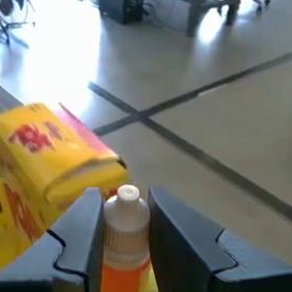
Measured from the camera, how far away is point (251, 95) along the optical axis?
2.370 meters

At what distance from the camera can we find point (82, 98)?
216.6 cm

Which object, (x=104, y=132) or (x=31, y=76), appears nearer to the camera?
(x=104, y=132)

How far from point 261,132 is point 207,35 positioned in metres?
1.552

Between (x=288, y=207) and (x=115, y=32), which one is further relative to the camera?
(x=115, y=32)

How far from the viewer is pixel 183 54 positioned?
2877 millimetres

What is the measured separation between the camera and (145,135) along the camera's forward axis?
189.8 centimetres

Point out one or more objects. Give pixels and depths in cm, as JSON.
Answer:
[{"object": "yellow packet", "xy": [48, 159], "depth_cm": 14.4}, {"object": "small orange dropper bottle", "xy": [124, 245], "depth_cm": 9.9}]

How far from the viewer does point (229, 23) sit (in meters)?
3.575

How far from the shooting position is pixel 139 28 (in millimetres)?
3332

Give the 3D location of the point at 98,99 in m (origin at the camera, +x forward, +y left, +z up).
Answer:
(2.172, 0.301, 0.290)

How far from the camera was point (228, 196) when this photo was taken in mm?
1586

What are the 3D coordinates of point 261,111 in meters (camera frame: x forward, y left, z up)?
(2.210, -0.688, 0.208)

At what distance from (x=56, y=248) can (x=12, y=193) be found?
0.130 metres

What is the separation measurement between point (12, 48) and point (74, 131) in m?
2.876

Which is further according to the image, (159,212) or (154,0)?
(154,0)

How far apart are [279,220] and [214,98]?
1013 mm

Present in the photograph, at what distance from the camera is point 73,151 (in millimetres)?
149
